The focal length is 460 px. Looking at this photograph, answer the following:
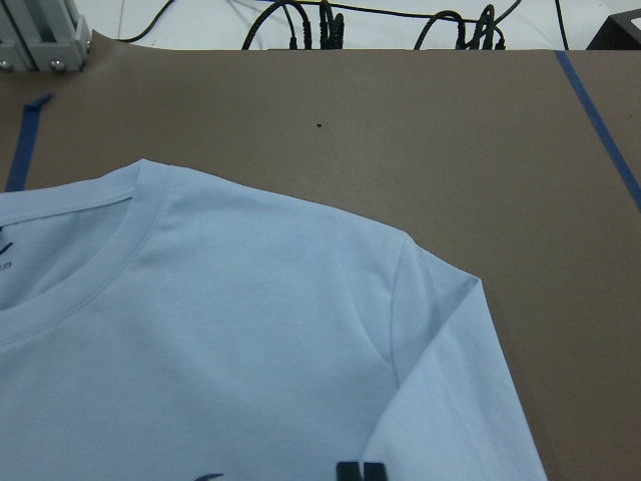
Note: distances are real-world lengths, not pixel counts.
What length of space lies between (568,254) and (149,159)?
0.27 metres

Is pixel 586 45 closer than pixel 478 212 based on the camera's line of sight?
No

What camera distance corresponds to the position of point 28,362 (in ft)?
0.73

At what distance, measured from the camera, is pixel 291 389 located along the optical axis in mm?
231

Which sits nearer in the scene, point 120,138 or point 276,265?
point 276,265

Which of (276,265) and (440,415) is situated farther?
(276,265)

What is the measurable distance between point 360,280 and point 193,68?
20.1 cm

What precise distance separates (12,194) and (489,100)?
33.0cm

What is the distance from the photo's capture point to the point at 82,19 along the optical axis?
1.014 feet

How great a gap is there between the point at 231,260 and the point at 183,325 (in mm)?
45

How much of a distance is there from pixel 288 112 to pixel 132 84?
11.1 centimetres

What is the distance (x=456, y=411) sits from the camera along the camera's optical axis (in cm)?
22.7

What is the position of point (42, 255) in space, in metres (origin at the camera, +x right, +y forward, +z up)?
(-0.152, 0.252, -0.009)

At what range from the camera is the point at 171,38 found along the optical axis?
1.676 feet

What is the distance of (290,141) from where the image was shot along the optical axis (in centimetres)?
31.3

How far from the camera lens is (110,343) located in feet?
0.76

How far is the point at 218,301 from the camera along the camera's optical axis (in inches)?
9.85

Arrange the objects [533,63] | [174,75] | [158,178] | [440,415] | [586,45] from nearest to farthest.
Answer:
[440,415] → [158,178] → [174,75] → [533,63] → [586,45]

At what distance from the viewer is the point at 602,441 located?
23.4 cm

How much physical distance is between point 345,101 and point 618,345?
23.3 cm

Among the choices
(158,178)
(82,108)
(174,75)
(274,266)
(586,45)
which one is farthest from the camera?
(586,45)

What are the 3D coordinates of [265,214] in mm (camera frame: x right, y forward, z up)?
(-34, 281, 15)

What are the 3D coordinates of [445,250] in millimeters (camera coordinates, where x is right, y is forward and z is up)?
(75, 282, -7)
